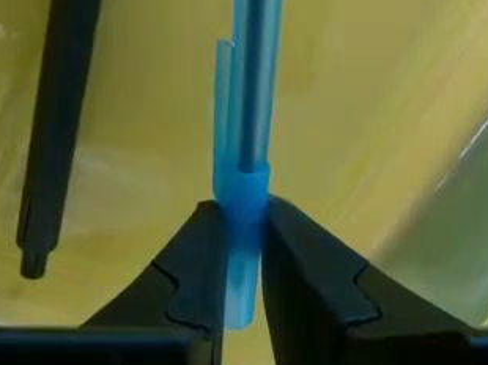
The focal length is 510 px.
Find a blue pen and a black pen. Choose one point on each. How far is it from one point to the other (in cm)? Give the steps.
Blue pen: at (260, 19), depth ≈ 8.9 cm
Black pen: at (71, 51), depth ≈ 10.5 cm
Offset in the image plane ≈ 3.6 cm
Depth offset = 10.5 - 8.9 = 1.6 cm
Distance = √(offset in the image plane² + depth offset²) = √(3.6² + 1.6²) = 3.9 cm
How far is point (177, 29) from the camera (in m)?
0.115
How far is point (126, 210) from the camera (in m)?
0.132
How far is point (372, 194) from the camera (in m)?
0.151
